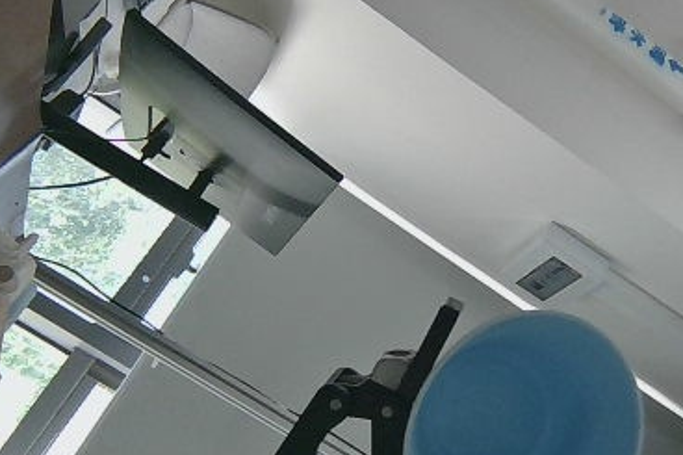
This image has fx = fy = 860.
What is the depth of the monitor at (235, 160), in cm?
112.3
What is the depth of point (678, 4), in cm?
277.8
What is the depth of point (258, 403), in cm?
141.0
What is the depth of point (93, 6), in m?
1.117
